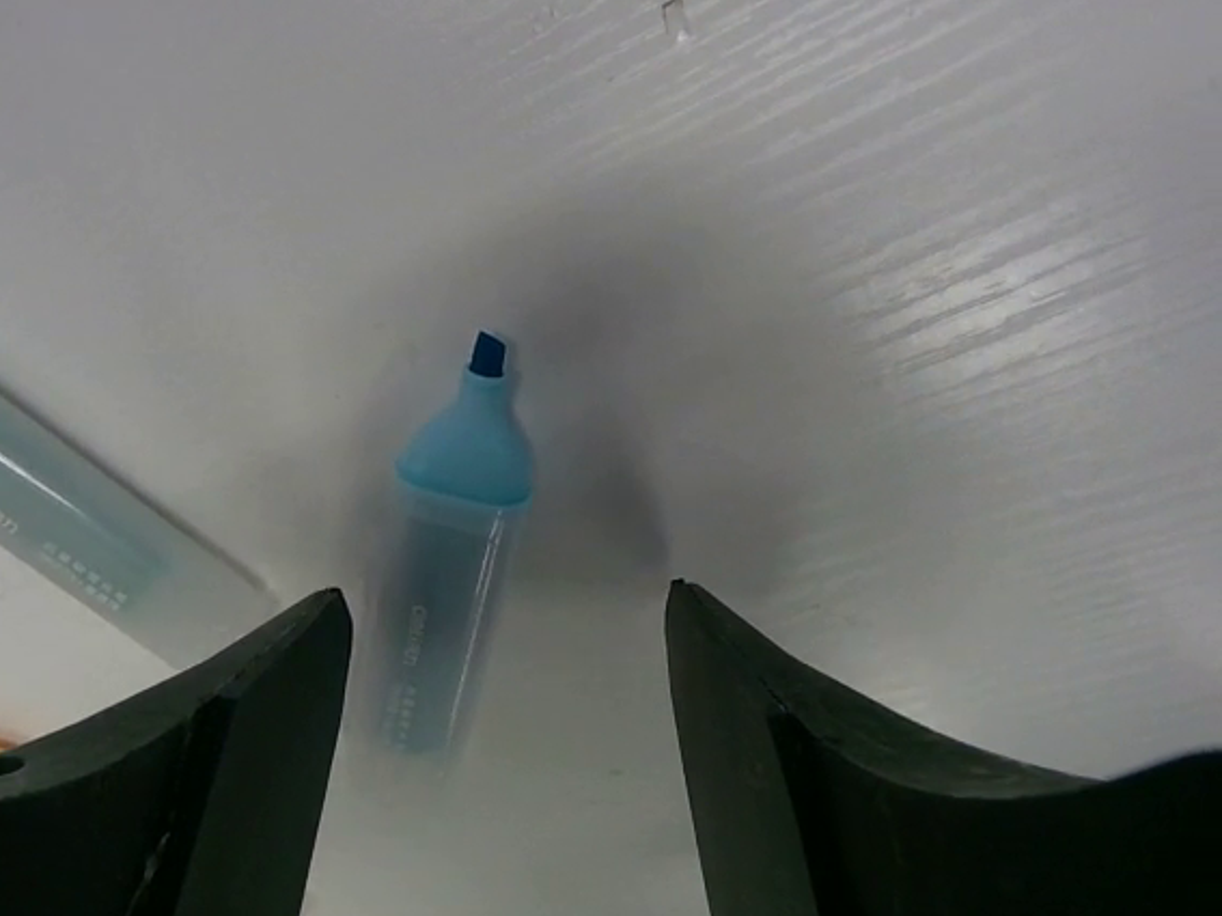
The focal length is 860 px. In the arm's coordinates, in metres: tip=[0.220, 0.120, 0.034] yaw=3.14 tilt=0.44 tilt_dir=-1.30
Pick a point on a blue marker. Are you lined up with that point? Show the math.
Blue marker: at (451, 589)
Spot straight below the gripper: (515, 577)
Gap right in the image: about -0.010 m
Gap up in the image: about 0.001 m
Image right, in the arm's axes = (cos(yaw), sin(yaw)) = (cos(3.14), sin(3.14)) = (-1.000, 0.002)
Image up, in the arm's axes = (-sin(yaw), cos(yaw)) = (-0.002, -1.000)
Move = gap right * image right + gap up * image up = -0.010 * (-1.000, 0.002) + 0.001 * (-0.002, -1.000) = (0.010, -0.001) m
Goal = tip + move = (0.220, 0.120) + (0.010, -0.001) = (0.230, 0.119) m
Distance to move = sqrt(0.010^2 + (-0.001)^2) = 0.010 m
Lined up (within 0.02 m)? 0.010 < 0.02, so yes
